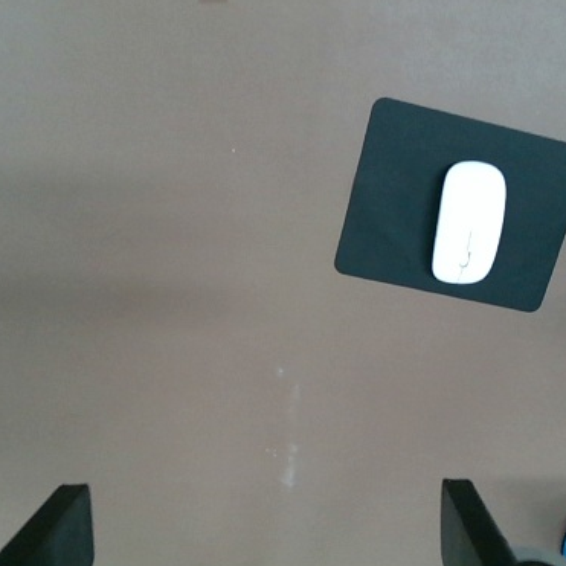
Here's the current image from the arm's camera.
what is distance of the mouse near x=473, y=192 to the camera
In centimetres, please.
52.1 cm
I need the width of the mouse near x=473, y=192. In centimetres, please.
5.7 cm
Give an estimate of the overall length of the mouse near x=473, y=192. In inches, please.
4.4 in
